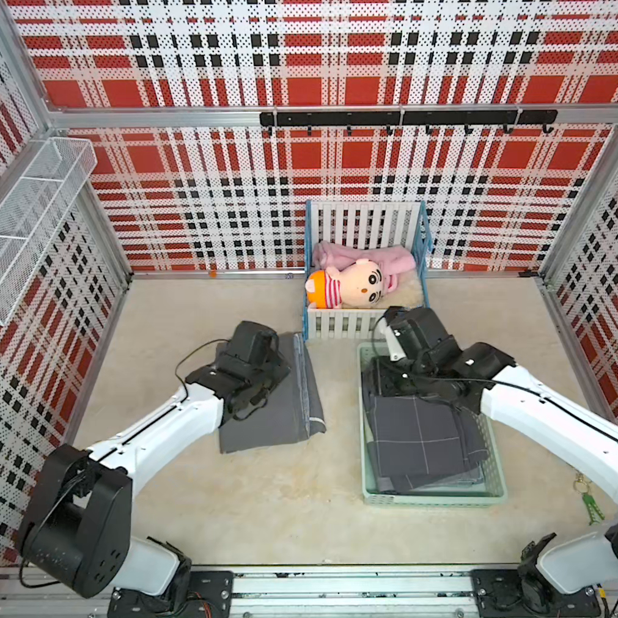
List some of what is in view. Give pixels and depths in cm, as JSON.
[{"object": "plush doll", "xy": [362, 283], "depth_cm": 102.6}, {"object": "pink blanket", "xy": [326, 255], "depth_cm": 107.9}, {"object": "black hook rail", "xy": [388, 119], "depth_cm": 89.3}]
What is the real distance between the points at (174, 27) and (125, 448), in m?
0.738
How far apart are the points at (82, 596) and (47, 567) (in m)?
0.045
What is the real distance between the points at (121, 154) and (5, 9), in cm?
29.9
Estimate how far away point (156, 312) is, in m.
1.173
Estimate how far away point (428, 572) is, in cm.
78.3
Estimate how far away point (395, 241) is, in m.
1.190
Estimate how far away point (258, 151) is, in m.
1.003
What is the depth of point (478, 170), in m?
1.054
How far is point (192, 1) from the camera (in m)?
0.773
